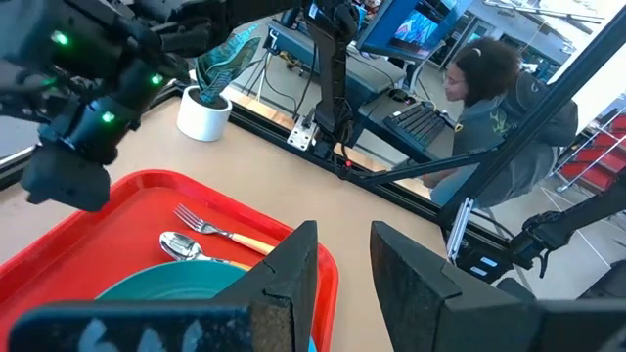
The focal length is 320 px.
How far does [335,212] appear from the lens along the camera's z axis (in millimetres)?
730

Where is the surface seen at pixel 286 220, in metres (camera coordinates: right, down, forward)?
(-0.059, 0.080, 0.635)

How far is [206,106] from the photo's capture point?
0.71m

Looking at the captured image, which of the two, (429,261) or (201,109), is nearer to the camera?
(429,261)

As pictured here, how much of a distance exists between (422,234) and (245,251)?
0.50 metres

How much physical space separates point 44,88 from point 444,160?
30.04 inches

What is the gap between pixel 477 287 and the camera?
6.2 cm

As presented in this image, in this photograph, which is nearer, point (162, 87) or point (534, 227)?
point (162, 87)

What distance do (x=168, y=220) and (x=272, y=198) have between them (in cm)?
22.1

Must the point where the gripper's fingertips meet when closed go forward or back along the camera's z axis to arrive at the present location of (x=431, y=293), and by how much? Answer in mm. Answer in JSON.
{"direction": "back", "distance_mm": 48}

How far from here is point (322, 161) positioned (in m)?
0.87

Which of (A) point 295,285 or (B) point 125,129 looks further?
(B) point 125,129

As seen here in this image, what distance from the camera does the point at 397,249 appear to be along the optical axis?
3.20 inches

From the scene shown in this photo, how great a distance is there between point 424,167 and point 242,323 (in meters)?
0.83

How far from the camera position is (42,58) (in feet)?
0.82

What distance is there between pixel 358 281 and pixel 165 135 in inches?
19.84

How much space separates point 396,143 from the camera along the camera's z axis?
3.729 ft

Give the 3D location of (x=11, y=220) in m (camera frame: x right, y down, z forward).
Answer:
(-0.390, 0.051, 0.402)

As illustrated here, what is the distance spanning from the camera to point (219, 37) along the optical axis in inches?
13.09

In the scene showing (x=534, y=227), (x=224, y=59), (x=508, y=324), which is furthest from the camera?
(x=534, y=227)

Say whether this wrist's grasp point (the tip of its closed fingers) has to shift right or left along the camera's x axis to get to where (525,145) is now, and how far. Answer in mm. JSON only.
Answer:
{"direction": "right", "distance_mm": 444}

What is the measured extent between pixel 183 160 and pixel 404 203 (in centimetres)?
58.1

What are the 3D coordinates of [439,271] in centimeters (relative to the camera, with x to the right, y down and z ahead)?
(2.7, 2.0, 6.9)

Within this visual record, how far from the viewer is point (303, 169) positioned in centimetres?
82.0

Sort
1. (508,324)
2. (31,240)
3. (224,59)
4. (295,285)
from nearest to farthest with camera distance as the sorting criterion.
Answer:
(508,324) → (295,285) → (31,240) → (224,59)

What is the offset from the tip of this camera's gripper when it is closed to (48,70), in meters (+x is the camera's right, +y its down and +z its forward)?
(-0.233, -0.111, 0.152)

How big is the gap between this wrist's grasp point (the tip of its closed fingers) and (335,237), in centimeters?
56.1
